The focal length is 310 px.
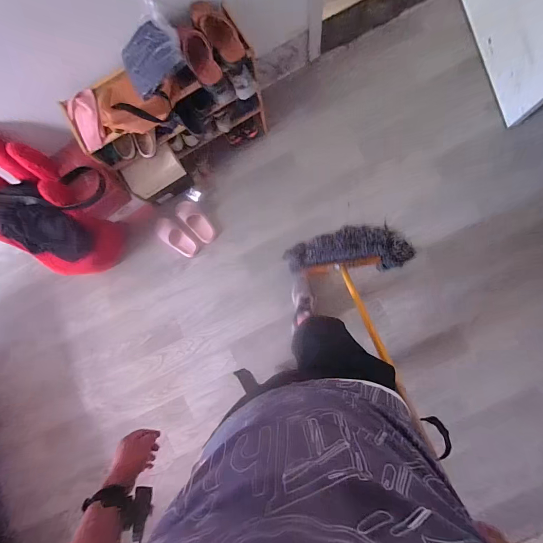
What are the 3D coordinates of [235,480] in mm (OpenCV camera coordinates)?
(-32, 187, 278)

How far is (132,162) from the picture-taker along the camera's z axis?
130.4 centimetres

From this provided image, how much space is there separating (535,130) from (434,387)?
1373 millimetres

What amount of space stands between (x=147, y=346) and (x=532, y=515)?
1.94 meters

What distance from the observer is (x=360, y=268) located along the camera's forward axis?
58.55 inches

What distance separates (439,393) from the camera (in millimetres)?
1482

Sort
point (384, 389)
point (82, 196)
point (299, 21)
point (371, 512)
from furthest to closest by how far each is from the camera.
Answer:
point (299, 21)
point (82, 196)
point (384, 389)
point (371, 512)

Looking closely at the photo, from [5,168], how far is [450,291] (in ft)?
6.73

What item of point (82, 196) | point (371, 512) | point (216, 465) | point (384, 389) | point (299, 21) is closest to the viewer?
point (371, 512)

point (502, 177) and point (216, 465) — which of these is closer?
point (216, 465)

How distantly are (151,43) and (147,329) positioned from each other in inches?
47.91

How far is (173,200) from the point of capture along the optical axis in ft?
5.20

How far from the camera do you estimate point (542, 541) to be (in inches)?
54.28

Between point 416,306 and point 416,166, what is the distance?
0.79m

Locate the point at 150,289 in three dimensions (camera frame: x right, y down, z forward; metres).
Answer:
(-0.622, 0.091, 1.593)

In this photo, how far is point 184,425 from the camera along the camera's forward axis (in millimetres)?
1477

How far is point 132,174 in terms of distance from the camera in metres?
1.34

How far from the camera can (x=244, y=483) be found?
27.2cm

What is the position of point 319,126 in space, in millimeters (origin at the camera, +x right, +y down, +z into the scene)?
(238, -718, 1542)

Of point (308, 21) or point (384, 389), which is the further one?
point (308, 21)

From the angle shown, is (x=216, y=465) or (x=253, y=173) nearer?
(x=216, y=465)

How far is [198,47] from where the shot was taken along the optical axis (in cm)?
106.5

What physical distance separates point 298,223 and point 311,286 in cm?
31.1
